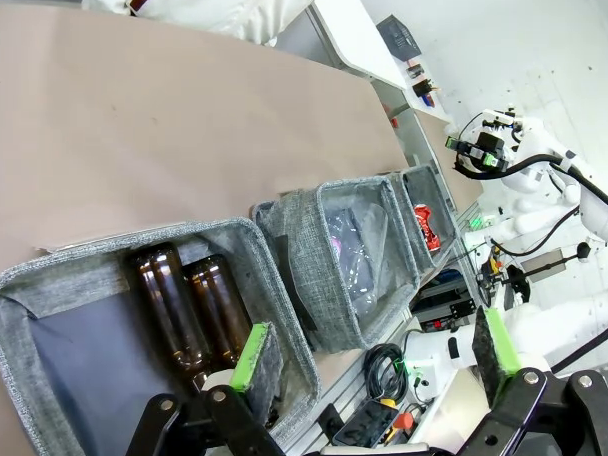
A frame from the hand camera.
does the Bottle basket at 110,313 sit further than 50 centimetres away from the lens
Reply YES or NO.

NO.

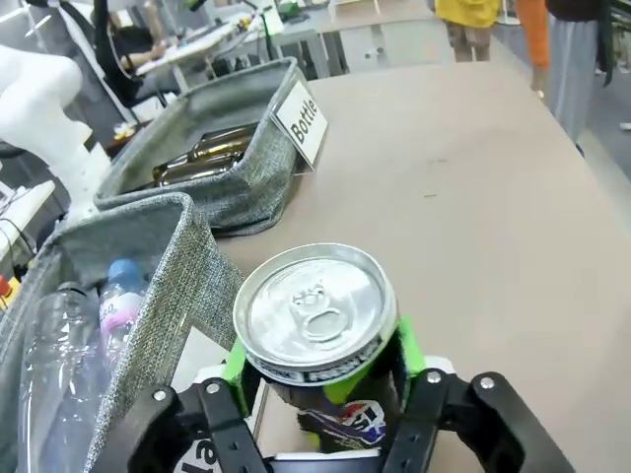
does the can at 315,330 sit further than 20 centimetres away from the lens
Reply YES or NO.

NO.

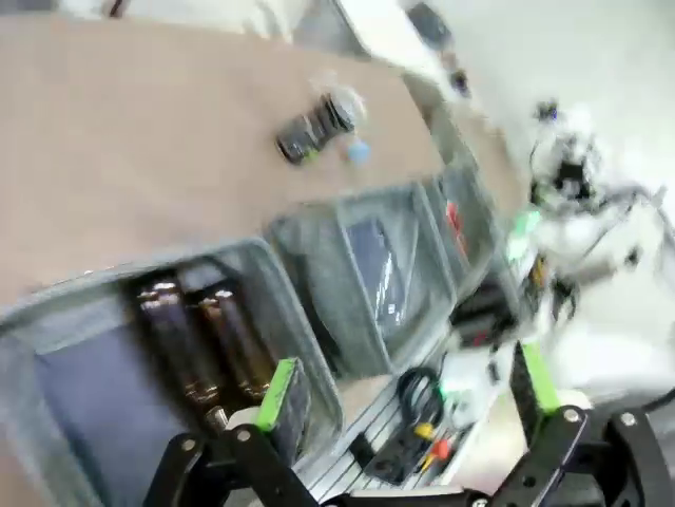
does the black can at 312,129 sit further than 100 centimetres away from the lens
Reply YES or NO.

NO.

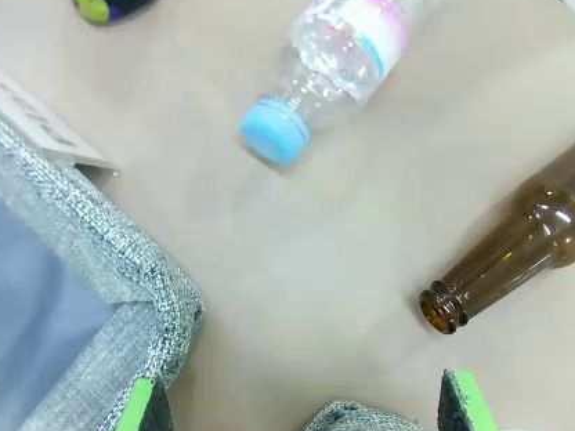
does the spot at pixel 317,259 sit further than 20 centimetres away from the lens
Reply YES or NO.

YES.

